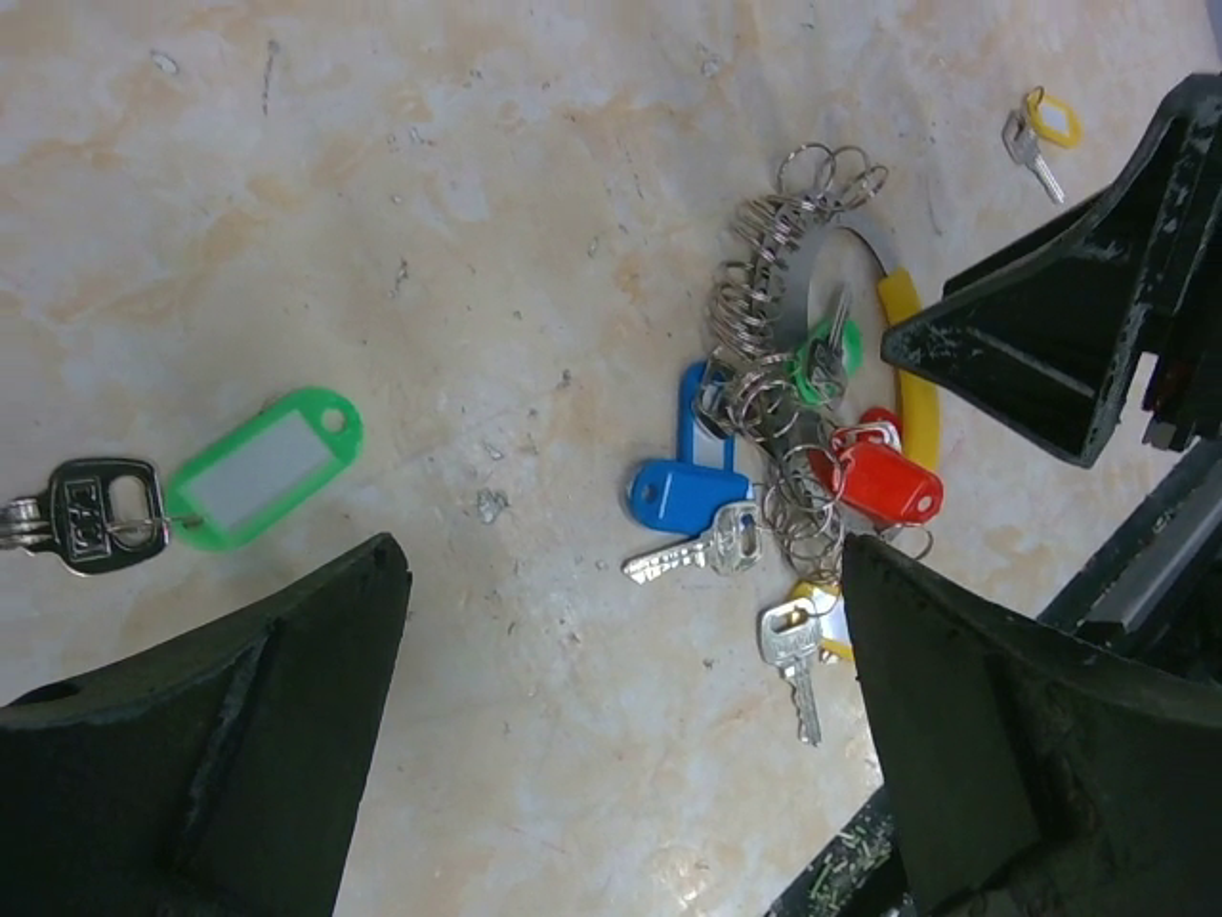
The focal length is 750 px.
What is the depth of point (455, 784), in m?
0.194
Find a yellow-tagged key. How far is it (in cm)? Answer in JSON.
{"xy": [1051, 115], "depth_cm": 36.7}
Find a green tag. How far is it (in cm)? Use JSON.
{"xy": [277, 459], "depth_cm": 17.6}
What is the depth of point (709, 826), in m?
0.236
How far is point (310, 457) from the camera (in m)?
0.180
